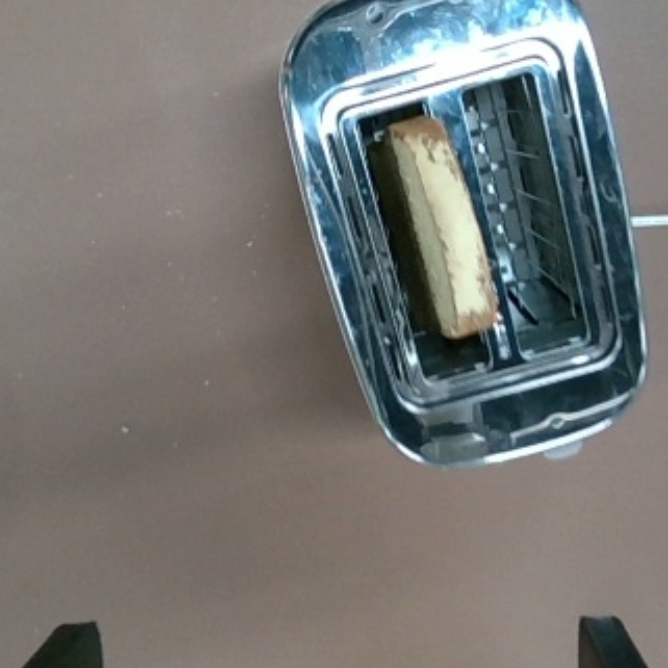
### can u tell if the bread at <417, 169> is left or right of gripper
Right

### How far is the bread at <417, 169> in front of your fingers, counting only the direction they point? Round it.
21 cm

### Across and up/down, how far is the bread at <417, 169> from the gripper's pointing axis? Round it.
2 cm to the right, 11 cm up

